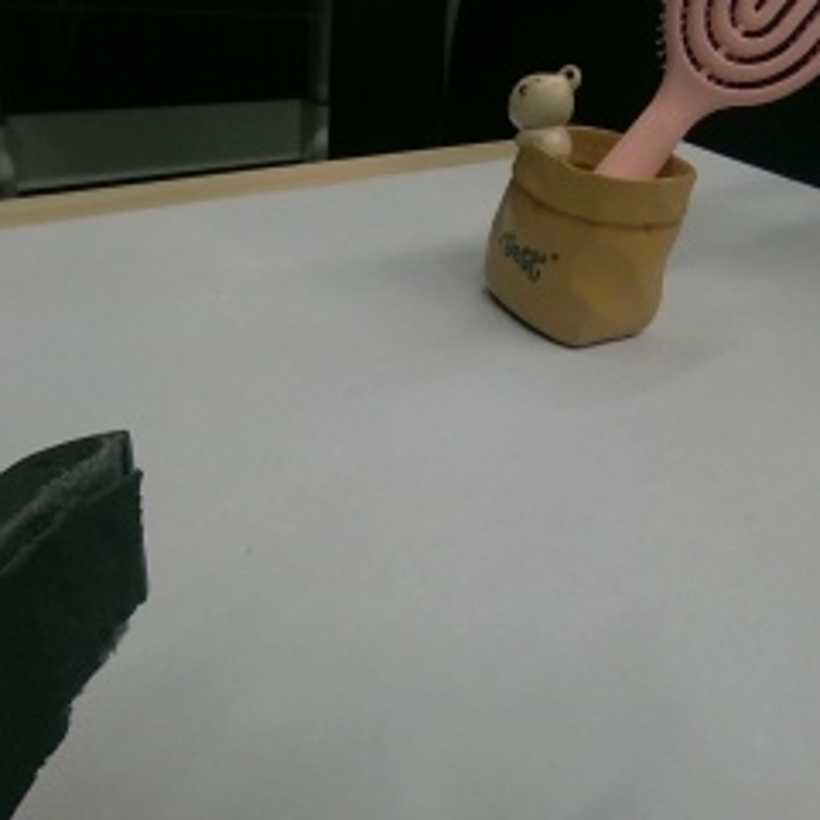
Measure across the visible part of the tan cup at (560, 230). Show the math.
Physical span ≈ 7.6 cm
Edges: (495, 212), (663, 259)
Span in the image = √((663 − 495)² + (259 − 212)²) = 174 px
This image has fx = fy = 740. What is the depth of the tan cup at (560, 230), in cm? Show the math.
Distance from the camera = focal length × physical span ÷ span in the image = 740 × 7.6 ÷ 174 = 32.3 cm
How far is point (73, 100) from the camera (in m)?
1.52
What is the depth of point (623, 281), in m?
0.31
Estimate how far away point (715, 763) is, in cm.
17.0
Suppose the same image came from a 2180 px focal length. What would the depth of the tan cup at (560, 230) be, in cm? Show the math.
Distance from the camera = focal length × physical span ÷ span in the image = 2180 × 7.6 ÷ 174 = 95.2 cm
